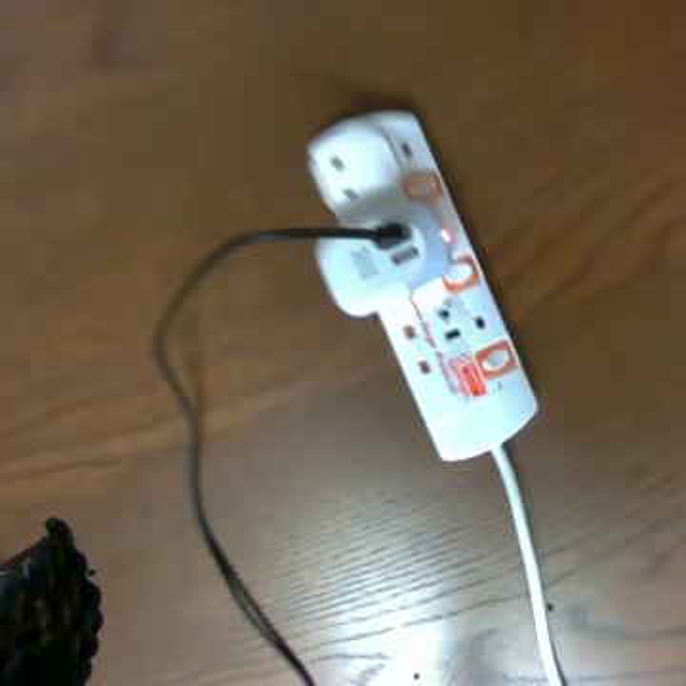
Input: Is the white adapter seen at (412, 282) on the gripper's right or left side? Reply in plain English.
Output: Aligning the TCP with the white adapter seen at (412, 282) requires a shift to the right.
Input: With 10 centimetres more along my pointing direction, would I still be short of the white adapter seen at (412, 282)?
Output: yep
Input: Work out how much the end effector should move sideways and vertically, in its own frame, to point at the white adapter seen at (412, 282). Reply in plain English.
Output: The in-plane displacement from the gripper axis to the white adapter seen at (412, 282) amounts to 1.8 centimetres to the right and 3.8 centimetres down.
